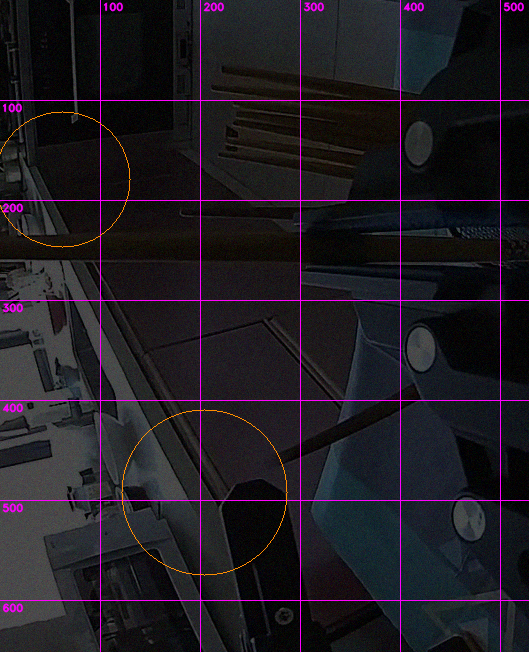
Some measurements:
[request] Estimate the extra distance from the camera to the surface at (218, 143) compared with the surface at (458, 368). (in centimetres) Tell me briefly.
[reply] I'd say 213 cm.
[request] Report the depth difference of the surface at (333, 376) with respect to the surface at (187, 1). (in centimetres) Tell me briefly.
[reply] My estimate is -87 cm.
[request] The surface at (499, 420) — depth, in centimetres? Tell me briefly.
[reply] Somewhere near 7 cm.
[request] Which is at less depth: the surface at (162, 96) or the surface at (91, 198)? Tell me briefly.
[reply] The surface at (91, 198) sits closer.
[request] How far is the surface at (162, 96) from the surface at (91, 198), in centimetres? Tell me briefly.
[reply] The distance is about 65 cm.
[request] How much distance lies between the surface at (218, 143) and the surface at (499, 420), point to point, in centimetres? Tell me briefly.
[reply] That's roughly 229 cm.
